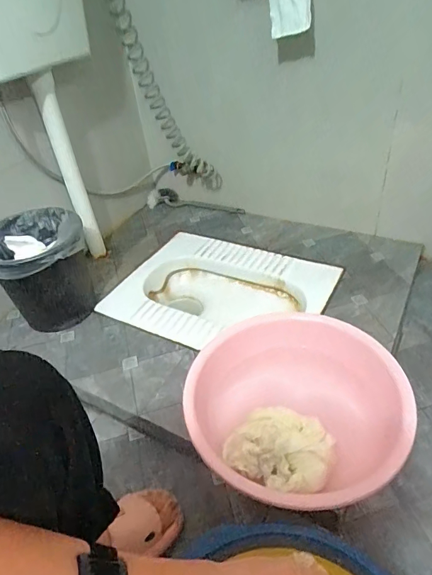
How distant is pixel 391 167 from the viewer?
1.345 m

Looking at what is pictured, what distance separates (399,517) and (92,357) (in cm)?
70.3

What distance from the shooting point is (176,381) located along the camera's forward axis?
878 mm

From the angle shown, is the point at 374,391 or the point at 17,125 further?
the point at 17,125

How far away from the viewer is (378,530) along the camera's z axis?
67.6 centimetres

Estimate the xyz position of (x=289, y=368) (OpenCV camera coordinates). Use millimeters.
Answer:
(145, 160, 798)

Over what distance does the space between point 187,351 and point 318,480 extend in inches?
16.73

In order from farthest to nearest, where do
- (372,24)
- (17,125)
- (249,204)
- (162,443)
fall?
(249,204) → (372,24) → (17,125) → (162,443)

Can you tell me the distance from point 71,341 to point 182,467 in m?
0.429

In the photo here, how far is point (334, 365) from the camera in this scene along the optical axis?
791mm

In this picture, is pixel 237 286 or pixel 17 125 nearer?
pixel 17 125

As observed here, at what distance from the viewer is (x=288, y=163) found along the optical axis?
159.8 centimetres

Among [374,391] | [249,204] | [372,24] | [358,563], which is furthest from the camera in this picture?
[249,204]

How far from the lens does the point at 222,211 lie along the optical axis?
1.503m

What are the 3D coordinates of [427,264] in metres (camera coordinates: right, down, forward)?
(0.618, -0.067, 1.175)

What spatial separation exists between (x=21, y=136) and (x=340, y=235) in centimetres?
94.9

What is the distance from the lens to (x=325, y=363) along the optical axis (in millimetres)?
795

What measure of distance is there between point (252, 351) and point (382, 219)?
2.715 ft

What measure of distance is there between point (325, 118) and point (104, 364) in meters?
1.159

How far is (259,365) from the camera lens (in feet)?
2.645

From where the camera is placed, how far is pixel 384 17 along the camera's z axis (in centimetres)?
109.5

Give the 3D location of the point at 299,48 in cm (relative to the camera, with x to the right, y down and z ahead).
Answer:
(24.3, -69.5, 117.1)

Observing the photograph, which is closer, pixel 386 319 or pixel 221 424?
pixel 221 424
